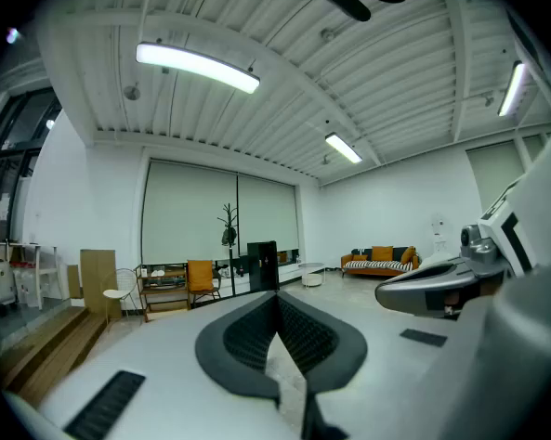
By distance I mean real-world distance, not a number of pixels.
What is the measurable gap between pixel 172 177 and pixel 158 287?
1834mm

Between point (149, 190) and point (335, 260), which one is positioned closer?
point (149, 190)

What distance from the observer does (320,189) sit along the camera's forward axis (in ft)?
14.562

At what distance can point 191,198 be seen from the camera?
2303 mm

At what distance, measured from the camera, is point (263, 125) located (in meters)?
2.079

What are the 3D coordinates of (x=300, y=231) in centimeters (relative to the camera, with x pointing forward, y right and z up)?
(374.5, 67.7, -31.4)

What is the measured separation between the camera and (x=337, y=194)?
13.169 ft

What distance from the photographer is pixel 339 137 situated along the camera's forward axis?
6.036 ft

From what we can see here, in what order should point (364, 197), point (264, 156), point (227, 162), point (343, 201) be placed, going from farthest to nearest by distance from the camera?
point (343, 201) → point (364, 197) → point (264, 156) → point (227, 162)

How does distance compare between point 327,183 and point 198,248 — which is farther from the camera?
point 327,183

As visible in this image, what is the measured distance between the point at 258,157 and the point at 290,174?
972mm

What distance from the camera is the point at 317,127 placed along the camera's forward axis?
2.111 metres

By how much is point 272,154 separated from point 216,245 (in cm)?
221.1

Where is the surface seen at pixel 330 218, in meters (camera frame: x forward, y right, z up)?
(4.167, 1.688, 0.047)

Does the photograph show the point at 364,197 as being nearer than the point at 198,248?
No

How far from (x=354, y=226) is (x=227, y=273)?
3404 millimetres

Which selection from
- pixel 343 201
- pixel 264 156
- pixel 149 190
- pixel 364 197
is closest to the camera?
pixel 149 190

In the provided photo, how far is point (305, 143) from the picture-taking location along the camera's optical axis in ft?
8.383

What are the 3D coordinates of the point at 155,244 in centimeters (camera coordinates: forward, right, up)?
(183.1, -192.1, -38.5)

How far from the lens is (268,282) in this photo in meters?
2.522

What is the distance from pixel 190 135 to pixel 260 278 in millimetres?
2792

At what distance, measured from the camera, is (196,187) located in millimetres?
2370

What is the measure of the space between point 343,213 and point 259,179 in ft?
8.329
